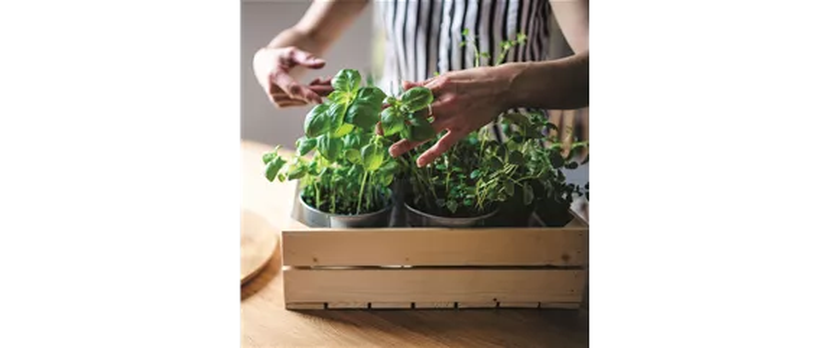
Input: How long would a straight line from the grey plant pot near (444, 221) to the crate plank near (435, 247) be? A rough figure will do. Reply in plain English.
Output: About 4 centimeters, straight-line.
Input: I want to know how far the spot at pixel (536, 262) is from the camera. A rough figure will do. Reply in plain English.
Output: 102 centimeters.
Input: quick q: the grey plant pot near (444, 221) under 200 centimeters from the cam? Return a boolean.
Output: True
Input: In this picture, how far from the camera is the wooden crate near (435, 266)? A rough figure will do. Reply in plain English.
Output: 103 centimeters, roughly.
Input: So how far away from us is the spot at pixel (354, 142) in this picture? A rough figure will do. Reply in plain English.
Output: 97 centimeters from the camera.
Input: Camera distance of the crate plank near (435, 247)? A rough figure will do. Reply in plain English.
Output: Estimated at 101 centimeters.
